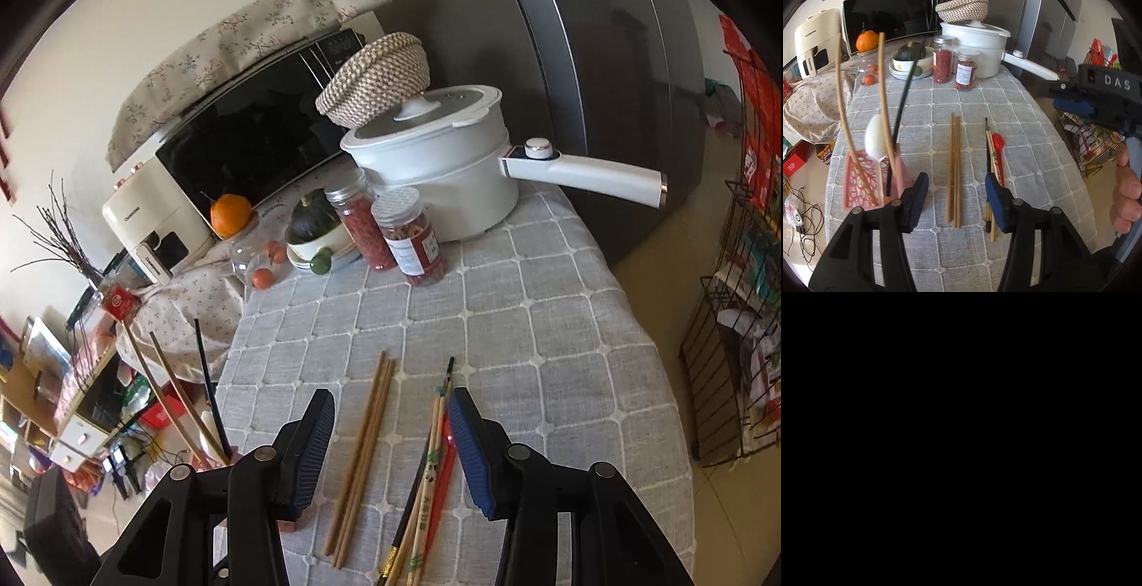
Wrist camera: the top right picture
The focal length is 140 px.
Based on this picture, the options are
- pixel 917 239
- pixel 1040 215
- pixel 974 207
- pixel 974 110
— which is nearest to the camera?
pixel 1040 215

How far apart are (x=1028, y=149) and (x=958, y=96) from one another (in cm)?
22.5

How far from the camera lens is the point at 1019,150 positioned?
0.902 ft

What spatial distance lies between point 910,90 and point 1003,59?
0.32 m

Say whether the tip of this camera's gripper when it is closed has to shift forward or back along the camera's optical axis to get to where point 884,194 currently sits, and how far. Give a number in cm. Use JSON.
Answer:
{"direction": "forward", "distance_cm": 3.3}

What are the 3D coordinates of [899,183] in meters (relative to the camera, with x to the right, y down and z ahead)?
(-0.055, 0.042, 0.123)

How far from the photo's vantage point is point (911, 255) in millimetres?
146

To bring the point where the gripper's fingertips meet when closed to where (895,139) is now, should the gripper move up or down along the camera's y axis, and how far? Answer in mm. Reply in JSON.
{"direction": "up", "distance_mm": 37}

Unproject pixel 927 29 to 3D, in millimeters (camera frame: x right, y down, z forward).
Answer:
(-122, -475, 437)

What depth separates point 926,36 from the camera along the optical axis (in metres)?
0.47

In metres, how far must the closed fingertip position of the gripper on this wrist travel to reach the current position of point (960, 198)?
0.10

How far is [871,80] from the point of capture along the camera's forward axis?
14.66 inches

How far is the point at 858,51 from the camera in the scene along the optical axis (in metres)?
0.30

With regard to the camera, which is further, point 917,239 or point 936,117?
point 936,117

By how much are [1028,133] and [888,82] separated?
450mm

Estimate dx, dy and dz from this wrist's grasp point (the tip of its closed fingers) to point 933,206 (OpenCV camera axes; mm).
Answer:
(-37, 69, 69)

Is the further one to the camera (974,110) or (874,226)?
(974,110)

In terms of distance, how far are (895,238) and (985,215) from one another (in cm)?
17.8

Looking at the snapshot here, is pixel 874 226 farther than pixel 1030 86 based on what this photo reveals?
No

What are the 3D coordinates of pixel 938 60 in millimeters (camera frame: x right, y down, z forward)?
(-49, -228, 336)

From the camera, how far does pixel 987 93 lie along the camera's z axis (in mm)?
383

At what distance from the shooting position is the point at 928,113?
1.041 feet

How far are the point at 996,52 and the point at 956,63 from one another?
0.436 ft

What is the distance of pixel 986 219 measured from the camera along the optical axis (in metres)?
0.19

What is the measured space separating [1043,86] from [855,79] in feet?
1.99

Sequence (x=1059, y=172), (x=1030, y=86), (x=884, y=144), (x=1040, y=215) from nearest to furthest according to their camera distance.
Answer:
(x=1040, y=215) → (x=884, y=144) → (x=1059, y=172) → (x=1030, y=86)

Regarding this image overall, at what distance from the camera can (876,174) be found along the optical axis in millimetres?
156
